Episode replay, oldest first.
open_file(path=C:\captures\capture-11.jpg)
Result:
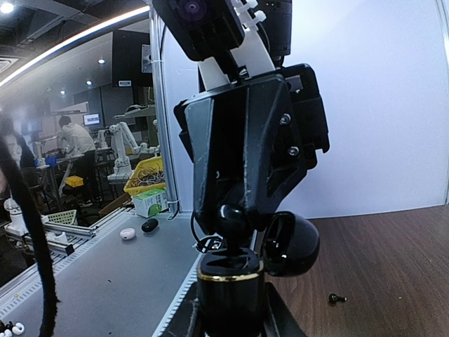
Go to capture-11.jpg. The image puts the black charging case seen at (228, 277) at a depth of 6.2 cm.
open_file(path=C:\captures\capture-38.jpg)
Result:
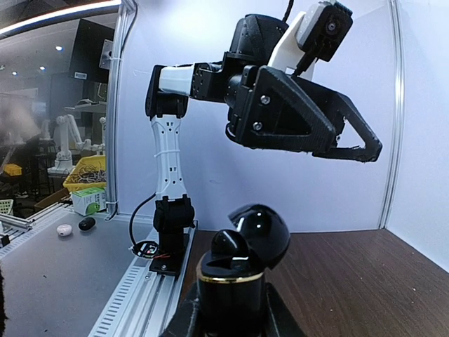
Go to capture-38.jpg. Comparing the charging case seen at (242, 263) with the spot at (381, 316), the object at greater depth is the spot at (381, 316).
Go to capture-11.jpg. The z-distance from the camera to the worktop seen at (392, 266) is 38.4 cm.
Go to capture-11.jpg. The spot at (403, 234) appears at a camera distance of 48.4 cm.
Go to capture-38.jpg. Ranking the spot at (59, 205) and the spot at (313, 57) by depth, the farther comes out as the spot at (59, 205).
